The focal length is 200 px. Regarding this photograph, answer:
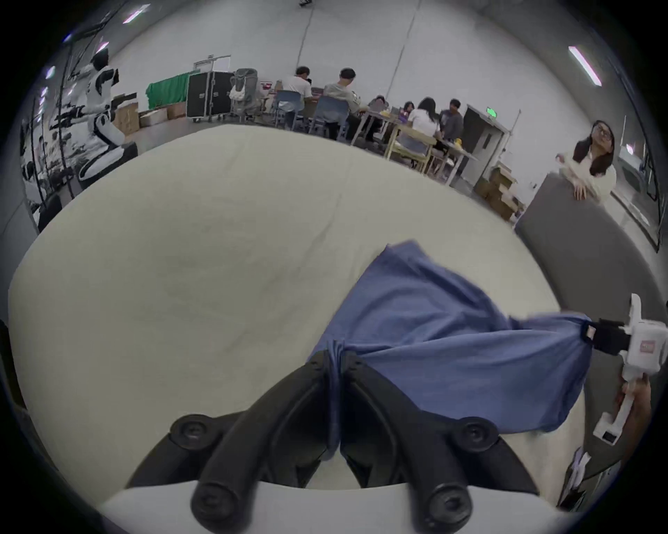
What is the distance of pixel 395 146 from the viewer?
2176 mm

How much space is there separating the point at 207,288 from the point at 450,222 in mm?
667

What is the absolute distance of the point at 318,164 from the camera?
594mm

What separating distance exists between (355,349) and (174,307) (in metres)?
0.219

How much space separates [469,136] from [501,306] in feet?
22.382

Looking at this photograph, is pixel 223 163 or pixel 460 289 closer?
pixel 460 289

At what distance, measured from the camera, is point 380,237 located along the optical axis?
388mm

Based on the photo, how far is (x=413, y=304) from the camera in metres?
0.280

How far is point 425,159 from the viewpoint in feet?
7.242

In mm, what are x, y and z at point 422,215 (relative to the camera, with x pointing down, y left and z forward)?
(-154, -258, 528)

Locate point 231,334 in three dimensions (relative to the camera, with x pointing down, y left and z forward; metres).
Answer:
(0.074, 0.114, 0.193)

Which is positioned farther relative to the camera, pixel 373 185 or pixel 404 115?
pixel 404 115

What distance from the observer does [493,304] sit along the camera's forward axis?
0.306 metres

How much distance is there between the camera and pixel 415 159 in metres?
2.246

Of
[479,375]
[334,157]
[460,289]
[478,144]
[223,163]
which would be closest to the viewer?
[479,375]

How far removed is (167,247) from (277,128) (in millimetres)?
3935

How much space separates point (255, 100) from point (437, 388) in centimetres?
386.2

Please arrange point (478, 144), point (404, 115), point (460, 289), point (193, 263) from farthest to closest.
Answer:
point (478, 144) → point (404, 115) → point (460, 289) → point (193, 263)

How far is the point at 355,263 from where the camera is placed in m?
0.318

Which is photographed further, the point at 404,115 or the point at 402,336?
the point at 404,115

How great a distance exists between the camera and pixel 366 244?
0.359 meters

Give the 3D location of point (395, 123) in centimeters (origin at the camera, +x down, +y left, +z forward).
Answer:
(-215.7, -90.7, 234.6)

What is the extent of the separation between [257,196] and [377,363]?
382 millimetres
